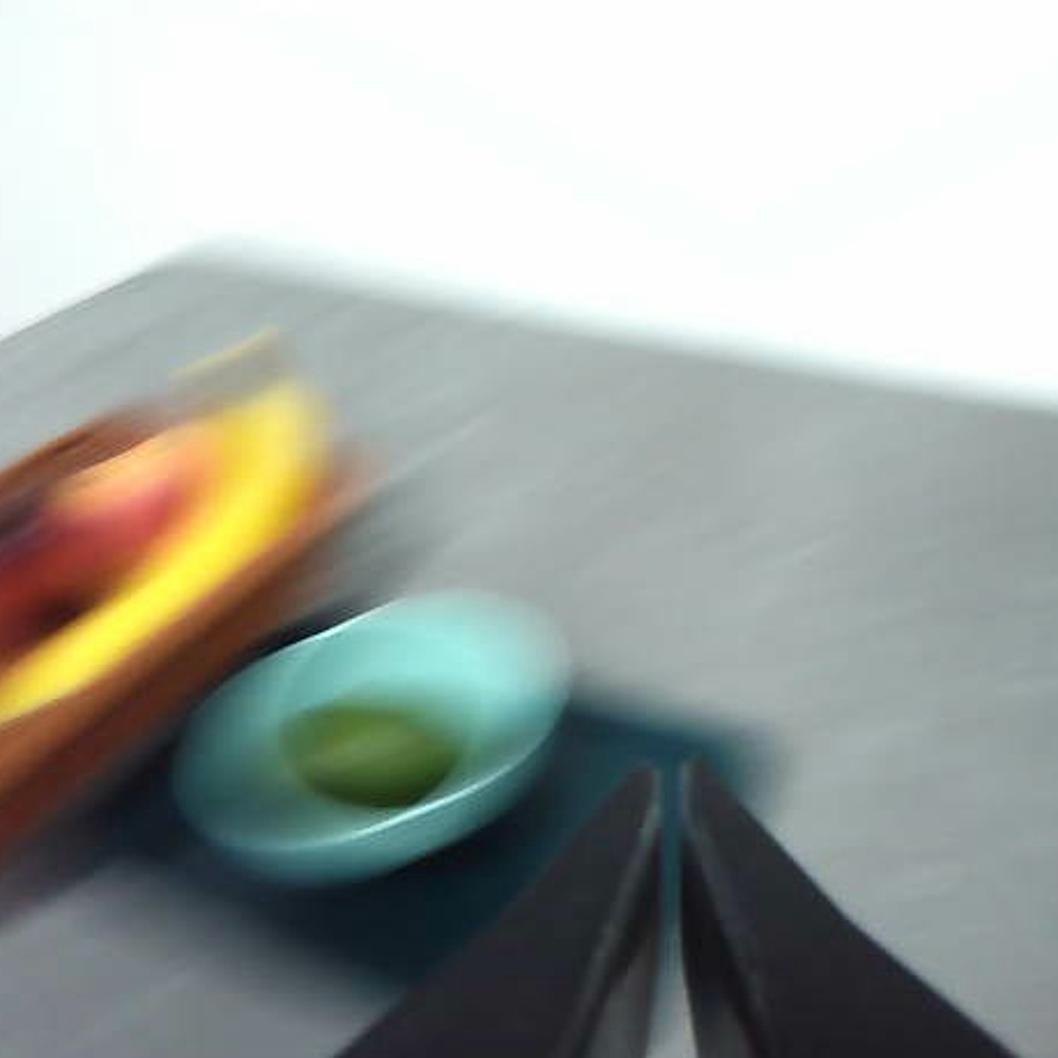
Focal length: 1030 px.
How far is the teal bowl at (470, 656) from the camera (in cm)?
45.2
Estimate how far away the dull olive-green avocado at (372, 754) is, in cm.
42.4
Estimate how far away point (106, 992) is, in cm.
38.8
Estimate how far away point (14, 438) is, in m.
0.71
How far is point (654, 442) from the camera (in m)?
0.68
